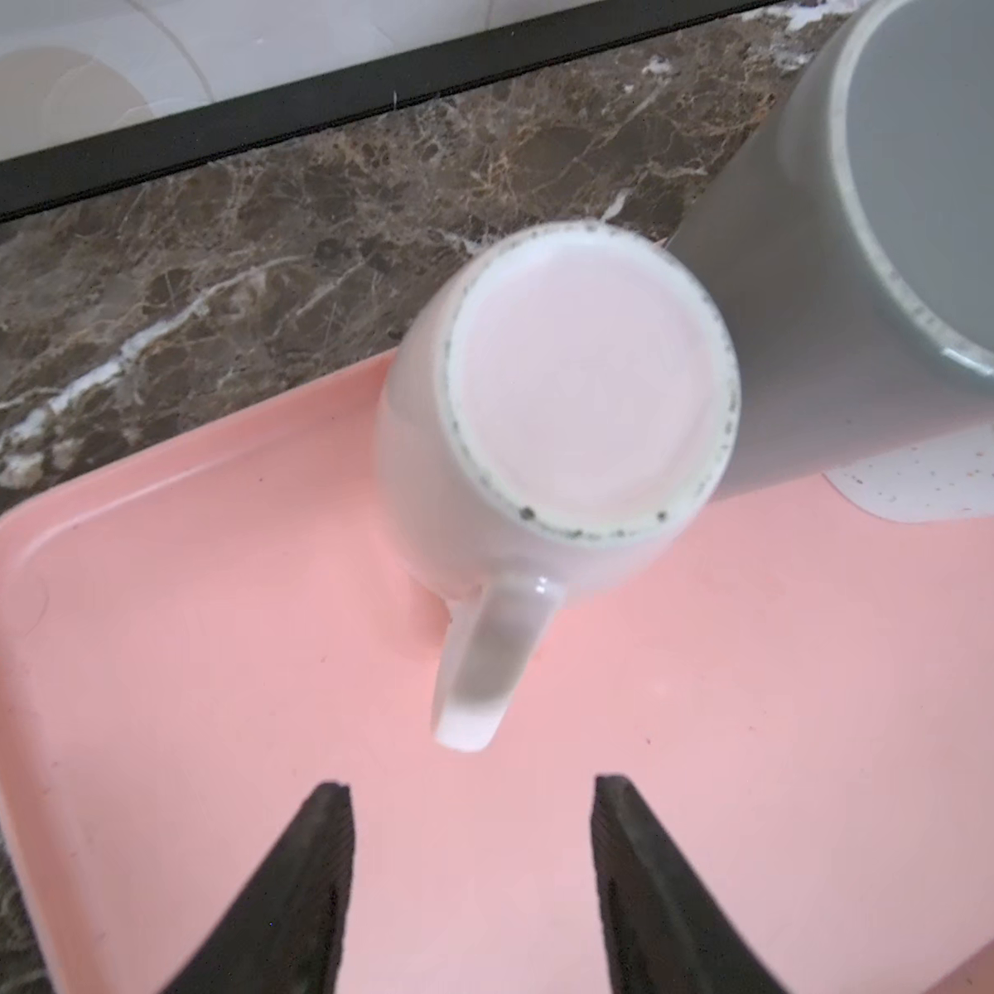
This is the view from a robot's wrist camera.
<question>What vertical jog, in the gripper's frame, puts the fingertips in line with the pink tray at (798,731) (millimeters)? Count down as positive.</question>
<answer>70</answer>
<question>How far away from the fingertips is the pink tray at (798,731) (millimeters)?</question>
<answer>154</answer>
